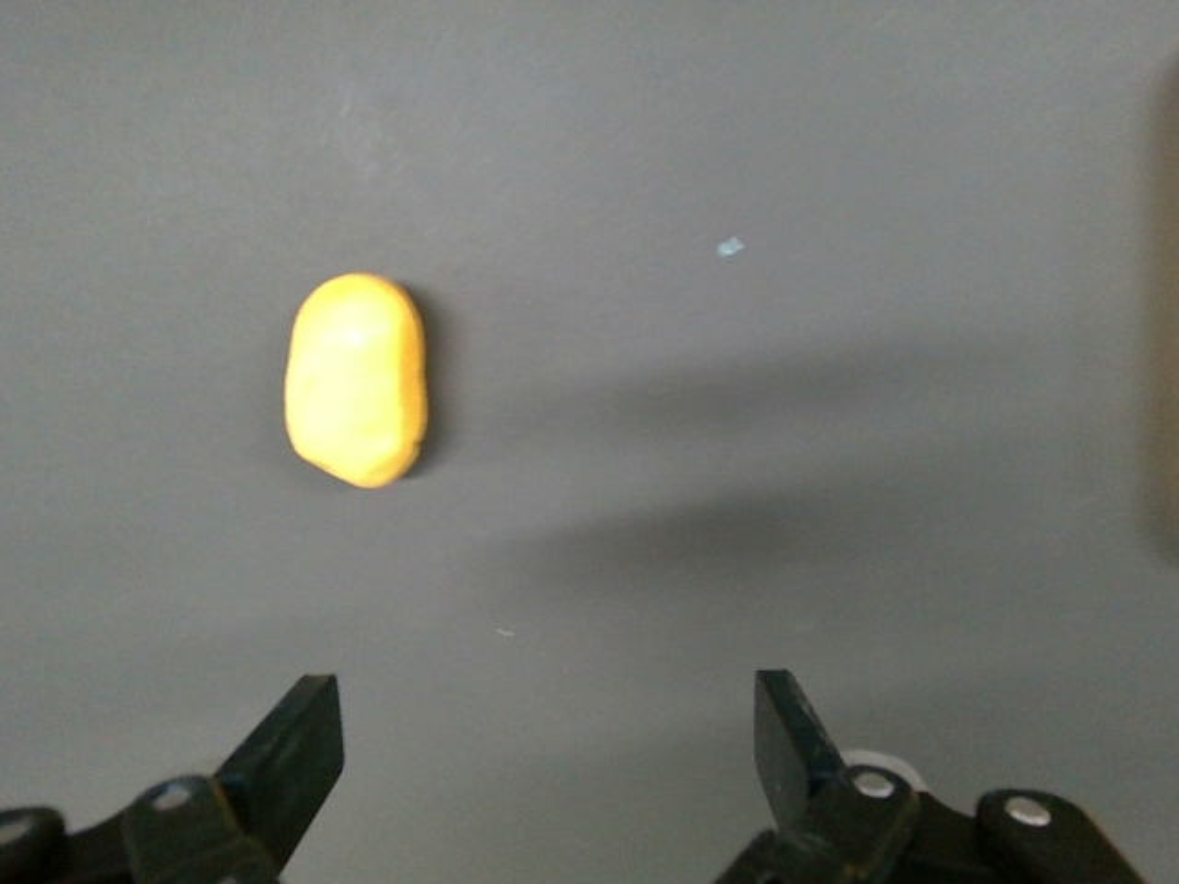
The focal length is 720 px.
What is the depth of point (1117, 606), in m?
0.389
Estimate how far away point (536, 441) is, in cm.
35.2
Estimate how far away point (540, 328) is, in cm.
33.8
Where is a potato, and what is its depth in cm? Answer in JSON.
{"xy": [354, 378], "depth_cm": 30.5}
